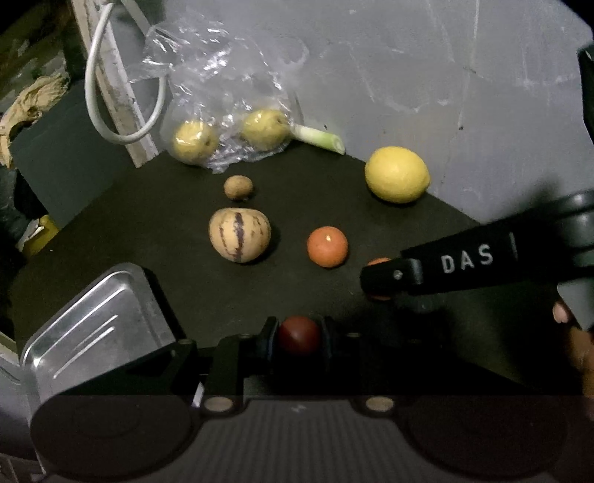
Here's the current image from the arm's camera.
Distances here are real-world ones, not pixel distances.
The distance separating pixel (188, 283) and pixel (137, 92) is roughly 54 centimeters.
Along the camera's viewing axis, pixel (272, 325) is 14 centimeters out.
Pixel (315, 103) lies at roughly 30 centimeters from the camera.
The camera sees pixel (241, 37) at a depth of 27 centimeters.
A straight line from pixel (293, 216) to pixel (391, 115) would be 15 centimeters long.
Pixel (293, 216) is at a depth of 26 centimeters.
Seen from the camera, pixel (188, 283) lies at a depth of 23 centimeters.
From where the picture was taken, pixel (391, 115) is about 24 centimeters away.
